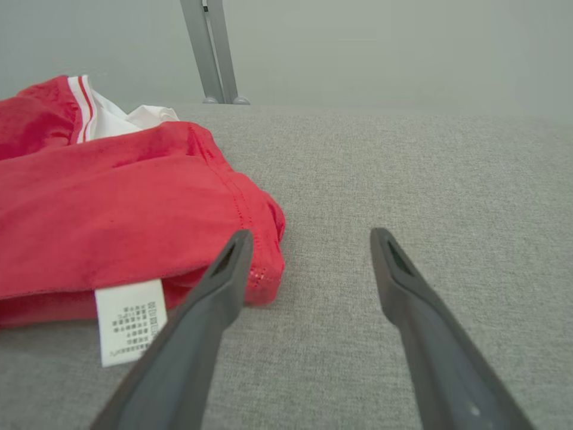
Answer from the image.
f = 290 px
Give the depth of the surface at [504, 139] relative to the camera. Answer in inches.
10.7

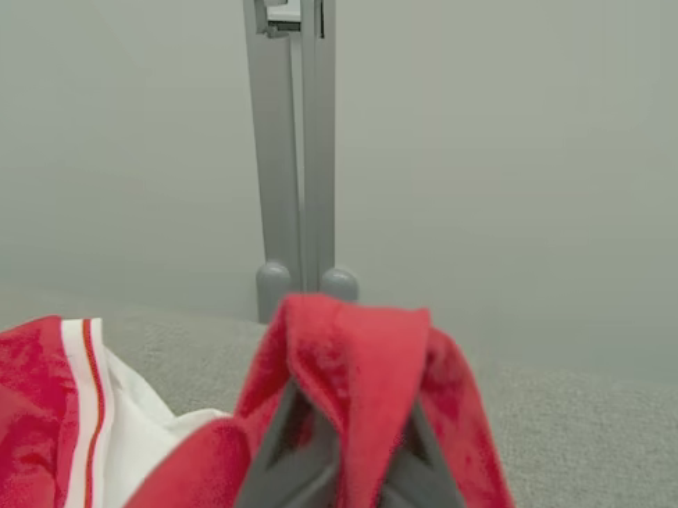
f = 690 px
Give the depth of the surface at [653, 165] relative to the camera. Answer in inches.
22.5

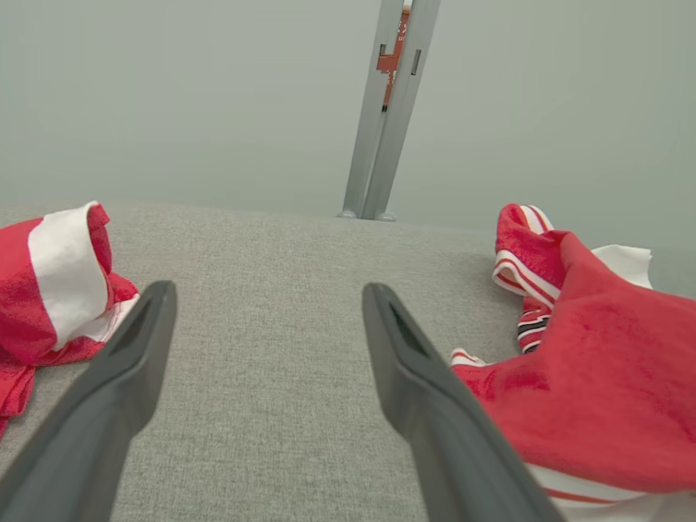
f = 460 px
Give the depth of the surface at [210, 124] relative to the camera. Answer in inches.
26.3

